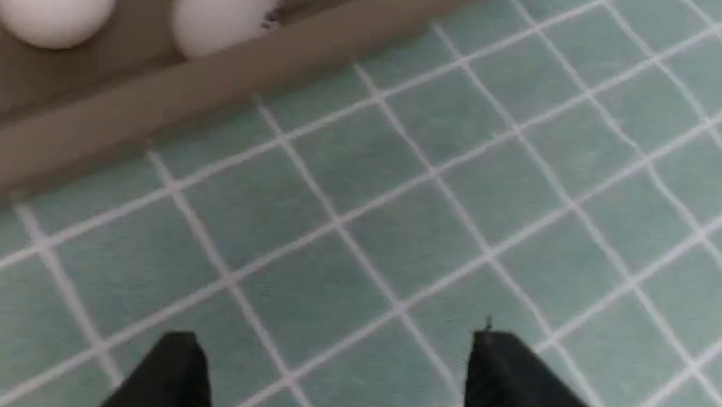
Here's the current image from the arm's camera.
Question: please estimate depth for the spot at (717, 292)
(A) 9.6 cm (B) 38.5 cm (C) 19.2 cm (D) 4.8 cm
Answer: B

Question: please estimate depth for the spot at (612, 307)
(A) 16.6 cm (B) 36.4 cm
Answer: B

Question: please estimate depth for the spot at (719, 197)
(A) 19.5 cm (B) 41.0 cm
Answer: B

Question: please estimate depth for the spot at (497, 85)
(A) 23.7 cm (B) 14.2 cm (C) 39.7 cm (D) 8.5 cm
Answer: C

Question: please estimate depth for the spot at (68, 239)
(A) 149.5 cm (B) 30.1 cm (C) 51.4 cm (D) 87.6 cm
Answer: B

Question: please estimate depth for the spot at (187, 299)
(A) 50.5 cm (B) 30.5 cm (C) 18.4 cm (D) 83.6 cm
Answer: B

